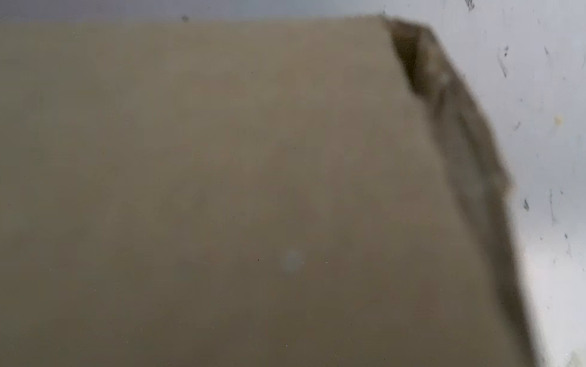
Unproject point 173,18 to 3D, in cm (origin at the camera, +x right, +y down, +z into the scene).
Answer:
(-4.8, -6.6, 18.0)

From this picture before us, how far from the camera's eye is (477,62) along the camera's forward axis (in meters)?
0.184

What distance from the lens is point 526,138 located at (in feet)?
0.603

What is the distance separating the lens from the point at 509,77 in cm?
18.4

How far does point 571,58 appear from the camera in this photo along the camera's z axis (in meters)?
0.185

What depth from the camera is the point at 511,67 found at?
7.25 inches

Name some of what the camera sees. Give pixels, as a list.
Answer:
- panel [121, 229]

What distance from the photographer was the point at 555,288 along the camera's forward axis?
183mm

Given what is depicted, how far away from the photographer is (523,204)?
0.183 m

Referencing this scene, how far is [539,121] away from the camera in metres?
0.184
